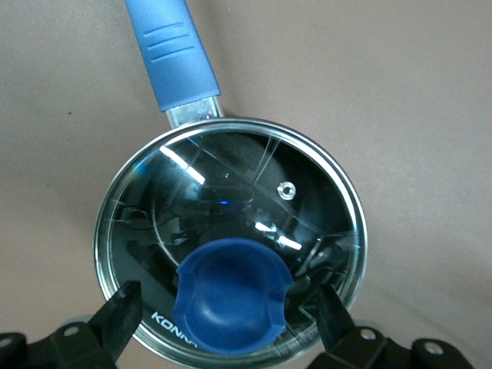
Are the gripper and the lid seen at [221, 178] aligned to within 5 centimetres? -> No
Would a 6 centimetres advance of the TCP along its approach vector fall short of the lid seen at [221, 178]? -> No
